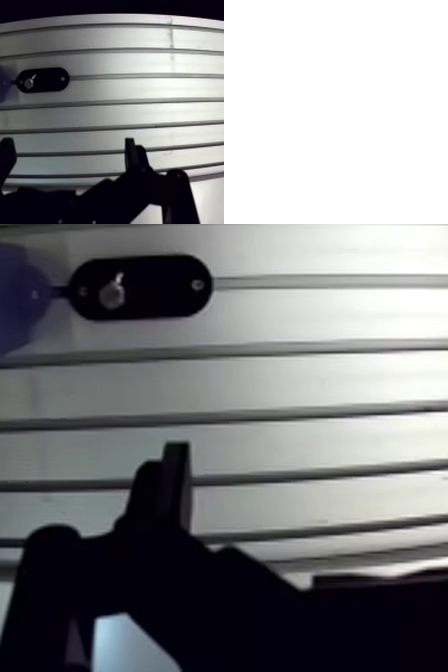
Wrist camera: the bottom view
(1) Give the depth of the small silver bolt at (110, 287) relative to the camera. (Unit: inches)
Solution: 14.7 in
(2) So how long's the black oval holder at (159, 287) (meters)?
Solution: 0.116 m
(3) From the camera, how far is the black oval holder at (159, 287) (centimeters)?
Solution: 41.5 cm
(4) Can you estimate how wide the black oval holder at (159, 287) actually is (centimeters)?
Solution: 4.5 cm
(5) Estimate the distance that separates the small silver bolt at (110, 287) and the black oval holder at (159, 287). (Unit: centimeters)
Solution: 5.0 cm
